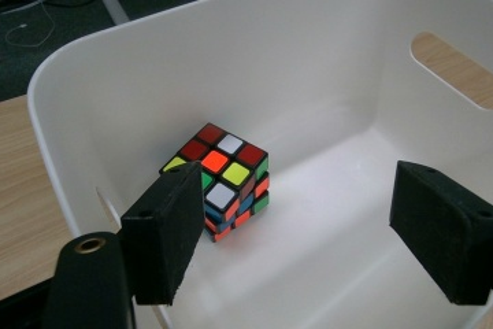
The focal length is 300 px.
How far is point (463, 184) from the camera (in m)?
0.249
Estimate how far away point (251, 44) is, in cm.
20.7
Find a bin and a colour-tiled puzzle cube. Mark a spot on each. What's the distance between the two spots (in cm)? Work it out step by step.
Bin: at (297, 71), depth ≈ 25.5 cm
Colour-tiled puzzle cube: at (234, 161), depth ≈ 21.0 cm
Difference in the image plane ≈ 9.1 cm
Depth difference = 25.5 - 21.0 = 4.5 cm
Total distance = sqrt(difference in the image plane^2 + depth difference^2) = sqrt(9.1^2 + 4.5^2) = 10.2 cm
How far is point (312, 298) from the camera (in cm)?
22.2
